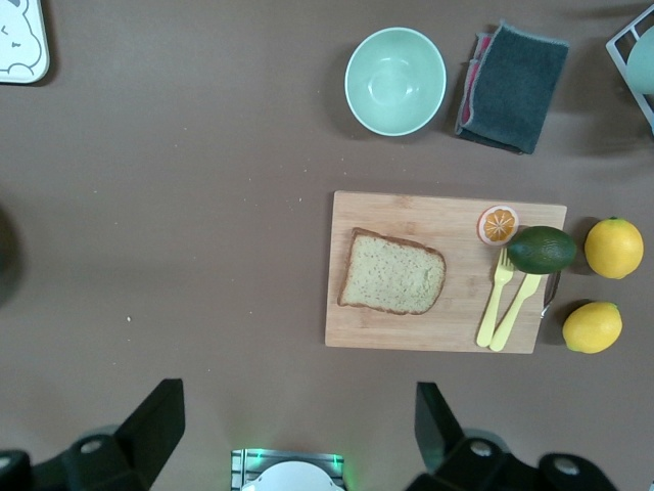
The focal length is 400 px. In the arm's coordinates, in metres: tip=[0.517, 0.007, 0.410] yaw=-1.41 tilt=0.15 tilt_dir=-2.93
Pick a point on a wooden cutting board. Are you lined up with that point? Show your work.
Wooden cutting board: pixel (441, 224)
Spot straight below the gripper: (316, 212)
Gap right in the image ~ 0.176 m
Gap up in the image ~ -0.016 m
Image right, in the arm's axes = (cos(yaw), sin(yaw)) = (cos(-1.41), sin(-1.41)) = (0.160, -0.987)
Image up, in the arm's axes = (-sin(yaw), cos(yaw)) = (0.987, 0.160)
Move = gap right * image right + gap up * image up = 0.176 * (0.160, -0.987) + (-0.016) * (0.987, 0.160) = (0.012, -0.176) m
Target = tip + move = (0.517, 0.007) + (0.012, -0.176) = (0.529, -0.169) m
Length of the move = sqrt(0.012**2 + (-0.176)**2) = 0.176 m
Lined up (within 0.02 m)? 0.176 >= 0.02, so no
